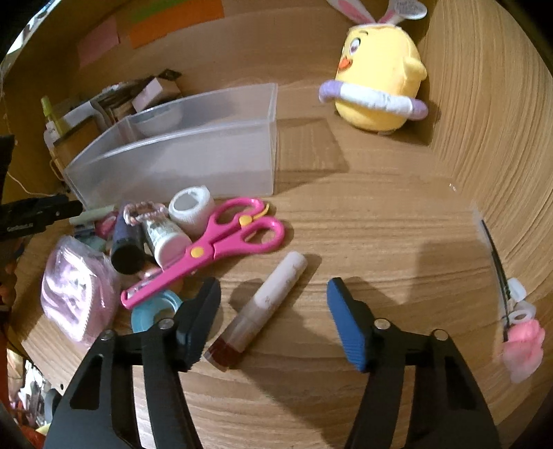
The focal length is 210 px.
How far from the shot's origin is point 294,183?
0.202 m

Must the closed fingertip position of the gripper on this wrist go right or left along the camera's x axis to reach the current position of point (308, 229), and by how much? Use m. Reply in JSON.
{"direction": "right", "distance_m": 0.027}

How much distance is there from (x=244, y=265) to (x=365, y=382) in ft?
0.361

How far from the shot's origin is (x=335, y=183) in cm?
19.7

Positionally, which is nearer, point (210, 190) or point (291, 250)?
point (291, 250)

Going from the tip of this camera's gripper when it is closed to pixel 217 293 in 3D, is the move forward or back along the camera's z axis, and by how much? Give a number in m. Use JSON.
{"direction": "back", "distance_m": 0.024}

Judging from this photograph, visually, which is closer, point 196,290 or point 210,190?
point 196,290

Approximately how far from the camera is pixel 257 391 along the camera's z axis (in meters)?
0.090

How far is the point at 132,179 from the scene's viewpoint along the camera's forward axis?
178 millimetres

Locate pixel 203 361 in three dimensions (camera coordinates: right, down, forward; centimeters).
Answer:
(-4.0, 7.7, 10.3)

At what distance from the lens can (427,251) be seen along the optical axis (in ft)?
0.440

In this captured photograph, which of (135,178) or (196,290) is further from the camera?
(135,178)

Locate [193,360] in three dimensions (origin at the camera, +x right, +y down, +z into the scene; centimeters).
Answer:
(-2.9, 4.9, 6.5)

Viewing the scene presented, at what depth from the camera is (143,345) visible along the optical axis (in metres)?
0.059

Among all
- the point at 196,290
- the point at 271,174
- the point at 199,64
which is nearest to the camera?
the point at 196,290

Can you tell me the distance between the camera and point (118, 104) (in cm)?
26.5

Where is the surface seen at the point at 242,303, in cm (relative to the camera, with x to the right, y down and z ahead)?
(-1.9, 4.6, 12.7)

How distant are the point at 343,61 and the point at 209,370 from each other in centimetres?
36.9

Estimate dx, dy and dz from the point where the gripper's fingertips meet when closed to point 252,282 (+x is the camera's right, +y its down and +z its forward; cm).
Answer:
(-1.4, -0.2, 0.8)

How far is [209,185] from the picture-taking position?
0.608 ft

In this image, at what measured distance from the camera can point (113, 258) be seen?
11.3 centimetres

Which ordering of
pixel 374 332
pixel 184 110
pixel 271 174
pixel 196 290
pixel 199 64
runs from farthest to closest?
pixel 199 64, pixel 184 110, pixel 271 174, pixel 196 290, pixel 374 332

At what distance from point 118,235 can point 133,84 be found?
36.2 centimetres

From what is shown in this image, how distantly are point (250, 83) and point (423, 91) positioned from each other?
0.309 metres

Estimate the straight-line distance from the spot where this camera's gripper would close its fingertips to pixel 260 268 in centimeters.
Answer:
2.0

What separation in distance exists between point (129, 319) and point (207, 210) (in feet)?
0.347
